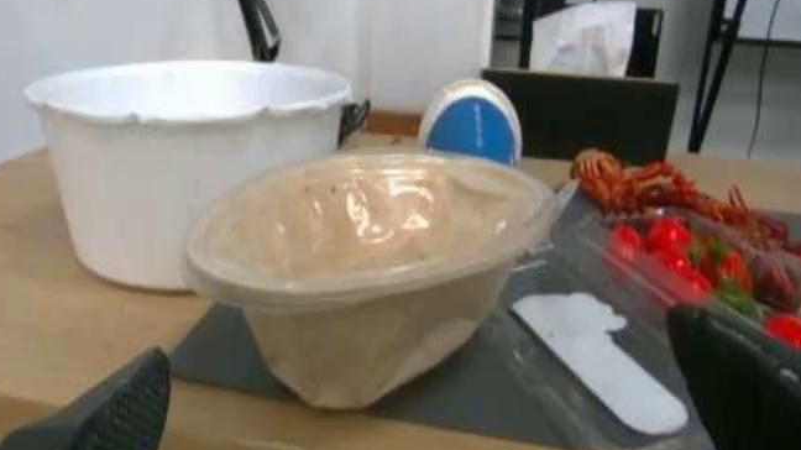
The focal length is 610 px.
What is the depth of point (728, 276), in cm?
37.5
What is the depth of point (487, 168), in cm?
37.6
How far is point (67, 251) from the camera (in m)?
0.45
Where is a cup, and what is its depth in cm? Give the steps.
Pixel: (472, 121)
Edges: (426, 108), (520, 127)
Apparent size = sqrt((520 - 426)^2 + (127 - 108)^2) = 96 px
Real size ≈ 7.9 cm
Depth = focal length * real size / apparent size = 610 * 7.9 / 96 = 50.2 cm
